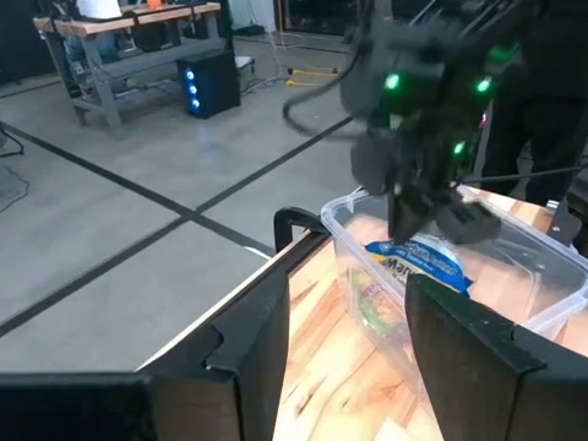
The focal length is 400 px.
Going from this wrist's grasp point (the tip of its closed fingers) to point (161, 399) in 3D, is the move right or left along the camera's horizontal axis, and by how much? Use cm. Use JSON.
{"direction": "left", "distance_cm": 2.9}

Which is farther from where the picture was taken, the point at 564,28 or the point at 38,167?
the point at 38,167

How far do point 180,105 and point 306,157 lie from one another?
175.8cm

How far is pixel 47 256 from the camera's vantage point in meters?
2.131

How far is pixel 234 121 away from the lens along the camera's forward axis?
3.626 metres

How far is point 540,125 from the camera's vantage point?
1.099 metres

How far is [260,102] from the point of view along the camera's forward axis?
3.989 metres

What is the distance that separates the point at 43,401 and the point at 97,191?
116.15 inches

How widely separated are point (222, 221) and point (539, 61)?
5.696 ft

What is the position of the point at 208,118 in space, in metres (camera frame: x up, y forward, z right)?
(0.941, 3.713, -0.779)

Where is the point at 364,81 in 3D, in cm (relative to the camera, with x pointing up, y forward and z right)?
(11.0, 31.3, 5.6)

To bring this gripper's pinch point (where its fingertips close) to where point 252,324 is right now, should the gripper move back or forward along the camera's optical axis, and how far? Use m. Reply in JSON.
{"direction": "back", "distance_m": 0.034}

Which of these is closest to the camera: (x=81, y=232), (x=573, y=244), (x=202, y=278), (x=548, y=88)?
(x=573, y=244)

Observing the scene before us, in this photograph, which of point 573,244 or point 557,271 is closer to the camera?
point 557,271

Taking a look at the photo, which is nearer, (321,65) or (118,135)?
(118,135)

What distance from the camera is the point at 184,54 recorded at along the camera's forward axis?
3.472 metres

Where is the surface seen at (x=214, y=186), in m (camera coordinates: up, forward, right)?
(0.221, 2.658, -0.517)

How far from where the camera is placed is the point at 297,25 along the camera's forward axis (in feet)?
18.612

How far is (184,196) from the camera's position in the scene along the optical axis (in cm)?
257.0

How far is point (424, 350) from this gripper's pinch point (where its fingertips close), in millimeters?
25

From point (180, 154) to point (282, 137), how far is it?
81.0cm

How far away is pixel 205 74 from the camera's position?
11.495ft

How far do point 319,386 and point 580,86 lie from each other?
1054 millimetres

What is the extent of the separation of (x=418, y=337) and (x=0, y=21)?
5658mm

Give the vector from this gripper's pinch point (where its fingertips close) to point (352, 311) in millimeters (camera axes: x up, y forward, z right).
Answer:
(-99, 406, 60)

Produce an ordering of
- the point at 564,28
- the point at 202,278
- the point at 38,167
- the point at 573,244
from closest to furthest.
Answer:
the point at 573,244 < the point at 564,28 < the point at 202,278 < the point at 38,167

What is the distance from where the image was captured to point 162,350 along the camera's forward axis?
49.3cm
